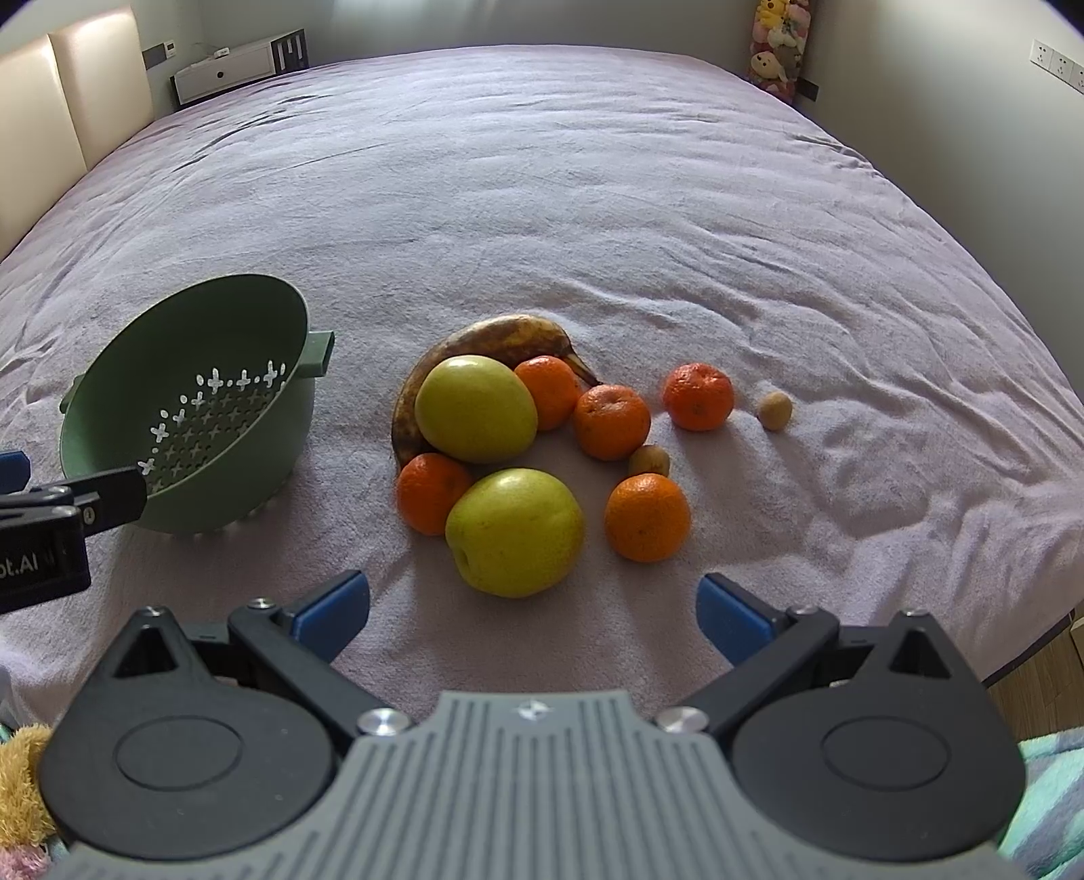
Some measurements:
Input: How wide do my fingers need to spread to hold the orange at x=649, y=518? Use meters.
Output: approx. 0.047 meters
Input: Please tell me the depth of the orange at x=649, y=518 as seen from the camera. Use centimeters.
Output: approx. 26.1 centimeters
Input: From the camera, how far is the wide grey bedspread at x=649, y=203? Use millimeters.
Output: approx. 513 millimeters
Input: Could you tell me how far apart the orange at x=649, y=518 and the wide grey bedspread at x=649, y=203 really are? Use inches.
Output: approx. 16.2 inches
